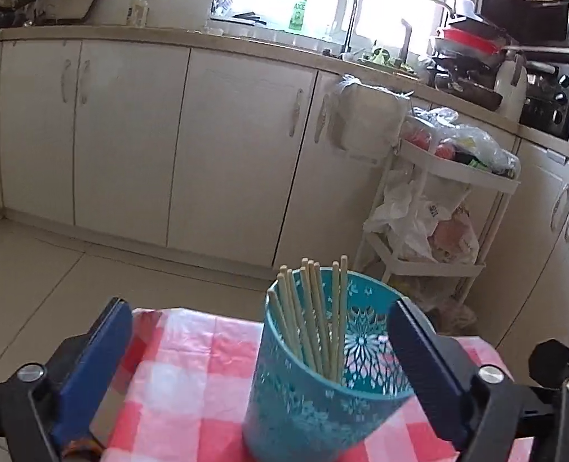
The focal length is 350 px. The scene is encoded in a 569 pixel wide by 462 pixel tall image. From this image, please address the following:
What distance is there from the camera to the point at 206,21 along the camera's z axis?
127.1 centimetres

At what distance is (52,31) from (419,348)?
1.238 m

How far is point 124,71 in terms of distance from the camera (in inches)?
34.67

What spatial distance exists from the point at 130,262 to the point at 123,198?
23.7cm

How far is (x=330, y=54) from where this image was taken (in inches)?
47.15

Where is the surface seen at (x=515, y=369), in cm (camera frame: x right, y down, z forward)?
(72.4, 44.0, 84.1)

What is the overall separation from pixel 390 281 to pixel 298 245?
33.1 cm

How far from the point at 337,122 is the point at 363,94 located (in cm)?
14.5

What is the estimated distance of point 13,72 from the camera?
0.832 meters

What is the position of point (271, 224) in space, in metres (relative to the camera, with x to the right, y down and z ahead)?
(-0.041, -0.020, 1.130)

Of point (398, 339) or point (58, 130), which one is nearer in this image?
point (398, 339)

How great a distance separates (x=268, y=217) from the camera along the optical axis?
1.117 m

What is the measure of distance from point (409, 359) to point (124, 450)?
26.7 cm

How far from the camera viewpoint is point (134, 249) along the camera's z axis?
1.176 m

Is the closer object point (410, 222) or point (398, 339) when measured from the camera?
point (398, 339)

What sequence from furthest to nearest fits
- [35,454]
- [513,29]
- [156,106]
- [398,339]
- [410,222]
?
[513,29], [156,106], [410,222], [398,339], [35,454]

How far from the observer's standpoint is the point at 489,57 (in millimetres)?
1051

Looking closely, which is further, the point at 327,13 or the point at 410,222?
the point at 327,13

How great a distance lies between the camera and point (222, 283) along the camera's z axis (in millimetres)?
1192

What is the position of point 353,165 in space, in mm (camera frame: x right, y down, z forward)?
(211, -196, 1029)

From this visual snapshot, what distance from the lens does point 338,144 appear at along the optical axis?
95.0cm

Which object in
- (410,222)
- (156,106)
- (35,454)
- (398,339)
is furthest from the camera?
(156,106)

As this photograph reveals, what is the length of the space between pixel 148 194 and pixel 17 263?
55.1 cm
